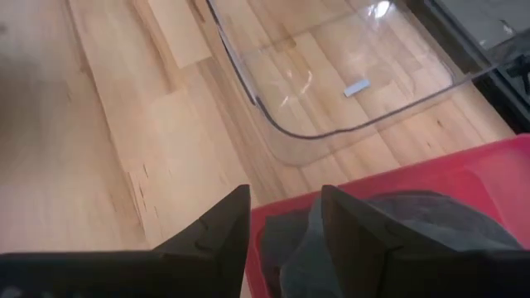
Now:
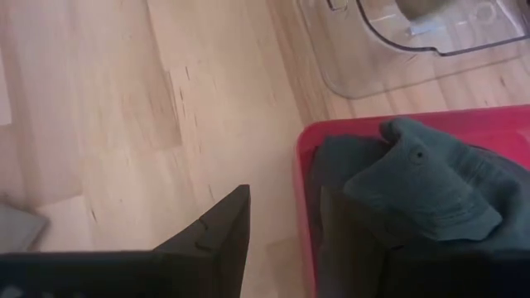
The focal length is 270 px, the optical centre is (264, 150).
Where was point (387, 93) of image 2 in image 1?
[334, 154]
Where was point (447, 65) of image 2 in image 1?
[385, 117]
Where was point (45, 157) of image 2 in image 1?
hidden
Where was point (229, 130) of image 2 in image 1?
[189, 217]
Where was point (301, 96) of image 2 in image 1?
[253, 172]
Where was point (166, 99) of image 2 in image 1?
[128, 198]
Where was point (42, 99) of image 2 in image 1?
[11, 219]
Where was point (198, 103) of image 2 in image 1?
[157, 197]
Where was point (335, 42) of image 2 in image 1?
[278, 116]
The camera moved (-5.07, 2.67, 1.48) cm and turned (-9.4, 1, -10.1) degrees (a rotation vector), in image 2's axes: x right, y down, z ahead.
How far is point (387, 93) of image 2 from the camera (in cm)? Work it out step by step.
Same point in image 1: (334, 154)
Lens distortion: small
With the camera's turn undone = (334, 154) rotated by (9.4, -1, 10.1) degrees = (332, 122)
Parallax in x = 332 − 387 = -55 px
Pixels from centre = 332 − 264 = 68 px
Depth = (focal length × move right − pixels from centre × move ahead) ÷ parallax = (270 × (-5.07) − 68 × 1.48) ÷ (-55) = (-1368.9 − 100.64) ÷ (-55) = -1469.54 ÷ (-55) = 26.7 cm
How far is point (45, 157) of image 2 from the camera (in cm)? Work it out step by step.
Same point in image 1: hidden, so can't triangulate
Estimated depth ≈ 23.2 cm
